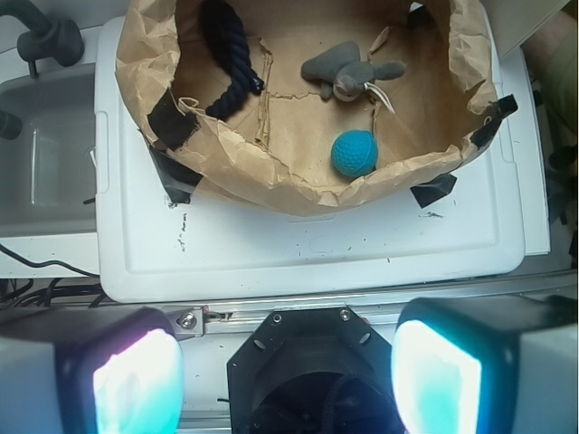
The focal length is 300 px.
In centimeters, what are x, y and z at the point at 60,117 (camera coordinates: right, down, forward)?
(-24.1, -11.7, 31.8)

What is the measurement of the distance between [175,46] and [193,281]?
200 millimetres

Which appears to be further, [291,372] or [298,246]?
[298,246]

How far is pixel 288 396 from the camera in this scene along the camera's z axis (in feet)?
0.670

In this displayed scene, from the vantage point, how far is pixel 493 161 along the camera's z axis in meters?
0.287

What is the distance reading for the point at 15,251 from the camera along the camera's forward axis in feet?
1.001

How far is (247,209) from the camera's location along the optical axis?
291 mm

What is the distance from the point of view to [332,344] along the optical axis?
246 millimetres

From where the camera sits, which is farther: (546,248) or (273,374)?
(546,248)

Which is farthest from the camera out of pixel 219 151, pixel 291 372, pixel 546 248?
pixel 546 248

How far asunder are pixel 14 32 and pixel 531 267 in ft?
2.073

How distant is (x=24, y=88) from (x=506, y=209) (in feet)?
1.783

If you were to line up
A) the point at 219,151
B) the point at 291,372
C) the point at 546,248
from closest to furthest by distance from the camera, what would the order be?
the point at 219,151
the point at 291,372
the point at 546,248

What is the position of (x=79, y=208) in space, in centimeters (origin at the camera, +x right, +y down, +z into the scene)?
(-20.8, -1.4, 30.7)

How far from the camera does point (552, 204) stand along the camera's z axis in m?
0.292

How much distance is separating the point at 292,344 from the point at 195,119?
0.636 feet

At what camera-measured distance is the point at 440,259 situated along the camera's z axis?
0.282m

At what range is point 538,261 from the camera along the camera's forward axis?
286mm

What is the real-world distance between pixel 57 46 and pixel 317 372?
40.1cm

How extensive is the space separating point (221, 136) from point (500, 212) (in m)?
0.284

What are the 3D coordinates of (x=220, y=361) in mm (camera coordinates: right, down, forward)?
(-53, 135, 284)

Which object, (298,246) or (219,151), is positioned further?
(298,246)

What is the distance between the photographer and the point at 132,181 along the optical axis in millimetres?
296
